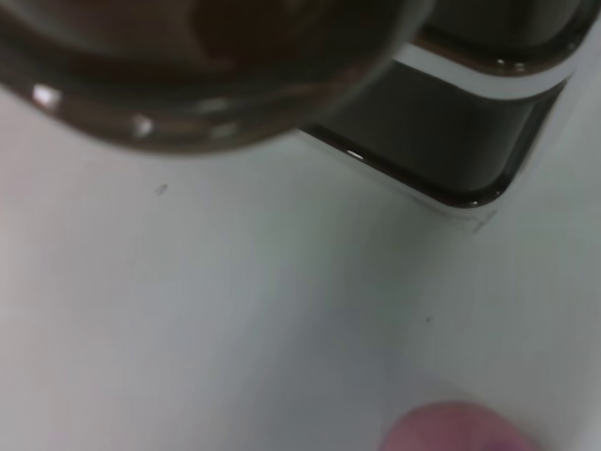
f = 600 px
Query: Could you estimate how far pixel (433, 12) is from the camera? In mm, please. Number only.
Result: 135
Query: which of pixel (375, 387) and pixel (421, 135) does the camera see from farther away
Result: pixel (375, 387)
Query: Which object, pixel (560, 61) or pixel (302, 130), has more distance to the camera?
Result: pixel (302, 130)
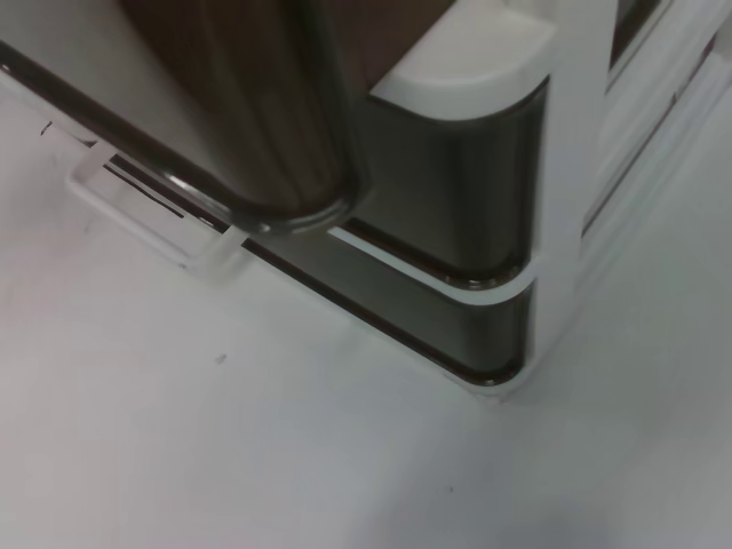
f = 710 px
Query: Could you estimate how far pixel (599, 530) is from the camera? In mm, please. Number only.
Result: 288
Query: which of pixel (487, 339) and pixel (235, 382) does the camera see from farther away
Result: pixel (235, 382)
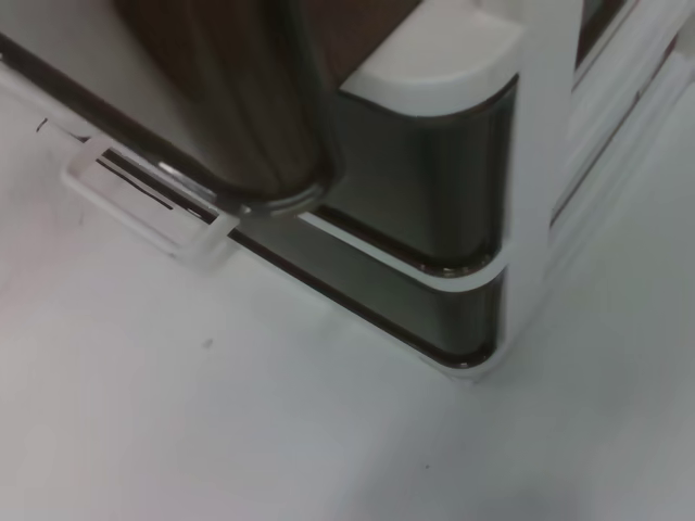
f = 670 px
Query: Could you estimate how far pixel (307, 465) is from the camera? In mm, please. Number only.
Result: 311
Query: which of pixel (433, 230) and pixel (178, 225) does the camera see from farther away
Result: pixel (178, 225)
